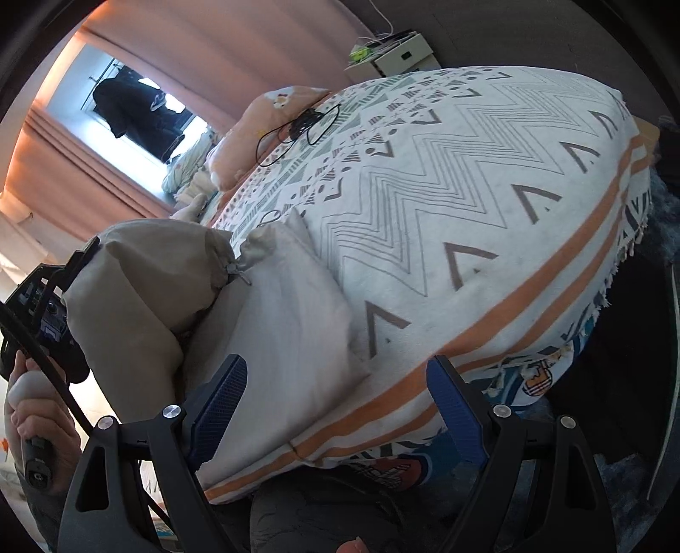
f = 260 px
**Identify whichever of point (291, 75) and point (209, 77) lies farther from the camera.
(1) point (209, 77)
(2) point (291, 75)**
(2) point (291, 75)

**what is distance between point (545, 189) and point (291, 75)
(1) 906 millimeters
(2) 1865 millimeters
(3) 440 millimeters**
(2) 1865 millimeters

**Now find how far point (175, 151) is from point (535, 137).
(1) 2368 millimeters
(2) 5002 millimeters
(3) 1121 millimeters**
(1) 2368 millimeters

**How far does point (545, 189) lie from the point of view of this shot?
(1) 58 millimeters
(2) 169 millimeters
(3) 287 millimeters
(4) 99 millimeters**
(2) 169 millimeters

**Could you figure out which of point (125, 169) and point (175, 151) is farther away?
(1) point (125, 169)
(2) point (175, 151)**
(2) point (175, 151)

**In this picture, how far from the camera is point (411, 127)?
(1) 346 millimeters
(2) 124 millimeters
(3) 207 millimeters
(4) 74 millimeters**
(1) 346 millimeters

**I want to know how far point (535, 137) is from the camera.
(1) 130 millimeters
(2) 295 millimeters
(3) 196 millimeters**
(3) 196 millimeters

**Judging from the image, how far is point (125, 169) from point (209, 77)?
(1) 827 millimeters
(2) 1245 millimeters
(3) 1874 millimeters
(4) 2821 millimeters**
(1) 827 millimeters

